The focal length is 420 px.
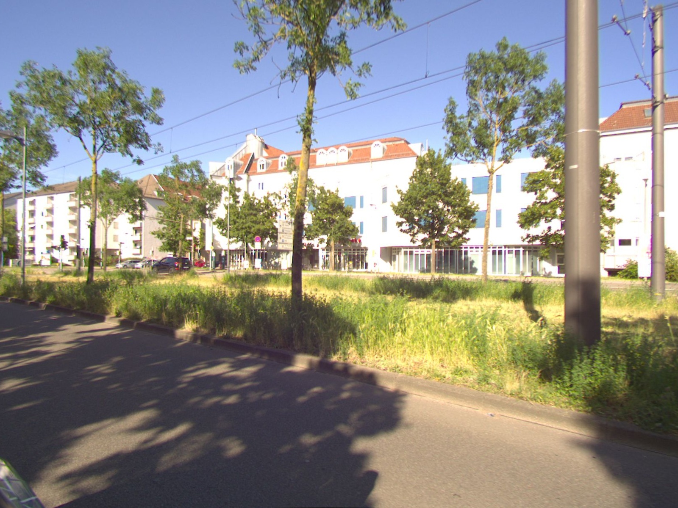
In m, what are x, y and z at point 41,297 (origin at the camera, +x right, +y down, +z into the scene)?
(-9.55, 1.35, 13.36)

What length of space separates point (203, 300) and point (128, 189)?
1096 inches

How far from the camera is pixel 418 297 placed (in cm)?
1428

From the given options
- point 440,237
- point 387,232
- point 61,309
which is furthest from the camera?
point 387,232

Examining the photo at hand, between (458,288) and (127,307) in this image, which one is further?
(458,288)

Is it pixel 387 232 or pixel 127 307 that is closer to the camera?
pixel 127 307

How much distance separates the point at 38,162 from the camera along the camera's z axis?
18.9 m

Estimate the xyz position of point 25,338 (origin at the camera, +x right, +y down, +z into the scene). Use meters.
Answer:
(-5.94, 1.56, 7.87)

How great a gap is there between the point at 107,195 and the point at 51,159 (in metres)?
13.6

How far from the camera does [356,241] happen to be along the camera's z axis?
5441 centimetres

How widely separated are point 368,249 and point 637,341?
46972 mm

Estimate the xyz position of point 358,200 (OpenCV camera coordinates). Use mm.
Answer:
(2486, -6737, 54516)

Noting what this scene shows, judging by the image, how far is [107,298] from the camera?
10488mm

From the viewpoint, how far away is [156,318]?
8.88 metres

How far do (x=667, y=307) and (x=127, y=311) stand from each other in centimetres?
1282

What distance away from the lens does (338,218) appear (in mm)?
40038

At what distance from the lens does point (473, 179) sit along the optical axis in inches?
1679

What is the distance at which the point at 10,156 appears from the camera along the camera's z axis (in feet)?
65.1

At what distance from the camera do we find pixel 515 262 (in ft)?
135

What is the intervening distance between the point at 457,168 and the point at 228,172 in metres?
34.6

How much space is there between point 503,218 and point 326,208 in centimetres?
1720

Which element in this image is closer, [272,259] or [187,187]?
[187,187]

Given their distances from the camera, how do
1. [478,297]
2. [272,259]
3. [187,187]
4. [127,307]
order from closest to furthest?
[127,307]
[478,297]
[187,187]
[272,259]
